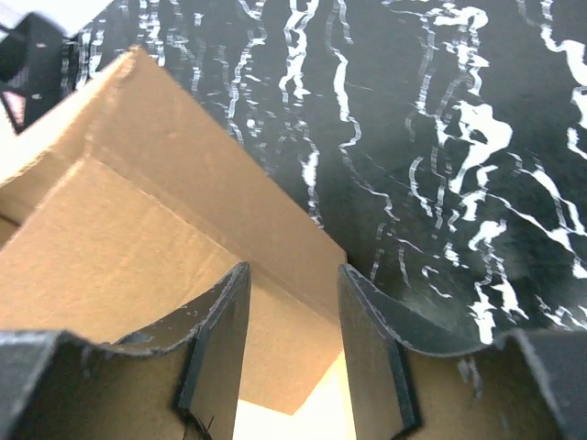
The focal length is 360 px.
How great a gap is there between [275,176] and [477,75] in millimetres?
165

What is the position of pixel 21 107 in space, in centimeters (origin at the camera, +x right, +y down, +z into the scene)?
(-38.8, -16.4, 49.9)

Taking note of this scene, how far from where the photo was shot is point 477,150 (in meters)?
0.220

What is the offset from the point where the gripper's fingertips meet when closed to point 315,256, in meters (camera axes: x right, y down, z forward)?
(0.013, 0.000, 0.069)

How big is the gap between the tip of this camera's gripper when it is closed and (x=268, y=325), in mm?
52

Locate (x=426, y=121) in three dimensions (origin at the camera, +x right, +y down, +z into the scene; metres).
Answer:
(0.086, -0.069, 0.240)

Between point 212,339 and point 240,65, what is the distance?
0.321m

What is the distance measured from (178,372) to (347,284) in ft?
0.237

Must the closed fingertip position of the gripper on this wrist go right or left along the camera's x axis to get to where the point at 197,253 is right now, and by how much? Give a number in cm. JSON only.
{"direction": "left", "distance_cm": 3.9}

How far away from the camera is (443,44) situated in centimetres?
23.9

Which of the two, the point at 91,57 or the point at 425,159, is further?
the point at 91,57

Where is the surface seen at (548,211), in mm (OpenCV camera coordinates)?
(139, -7, 196)

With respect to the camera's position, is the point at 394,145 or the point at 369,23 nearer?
the point at 394,145

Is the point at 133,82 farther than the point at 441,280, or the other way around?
the point at 441,280

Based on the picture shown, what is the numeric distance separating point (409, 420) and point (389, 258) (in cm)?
18.7

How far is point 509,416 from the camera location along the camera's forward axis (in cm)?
3.6

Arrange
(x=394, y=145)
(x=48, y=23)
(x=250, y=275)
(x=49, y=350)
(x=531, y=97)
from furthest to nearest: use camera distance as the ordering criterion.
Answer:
1. (x=48, y=23)
2. (x=394, y=145)
3. (x=531, y=97)
4. (x=250, y=275)
5. (x=49, y=350)

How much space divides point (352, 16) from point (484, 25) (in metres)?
0.101

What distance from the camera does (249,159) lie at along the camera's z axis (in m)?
0.191

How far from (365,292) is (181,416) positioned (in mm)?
60

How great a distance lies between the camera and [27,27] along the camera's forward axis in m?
0.559

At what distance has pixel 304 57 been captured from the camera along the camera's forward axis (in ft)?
0.998

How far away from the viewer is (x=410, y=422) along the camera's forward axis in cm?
6.2

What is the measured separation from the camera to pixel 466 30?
0.232m

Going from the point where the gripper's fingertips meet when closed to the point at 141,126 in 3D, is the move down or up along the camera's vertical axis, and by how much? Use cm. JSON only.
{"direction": "up", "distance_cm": 5.6}

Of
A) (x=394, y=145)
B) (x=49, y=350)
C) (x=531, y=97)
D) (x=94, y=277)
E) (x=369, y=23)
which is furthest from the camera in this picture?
(x=369, y=23)

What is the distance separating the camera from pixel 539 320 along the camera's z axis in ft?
0.634
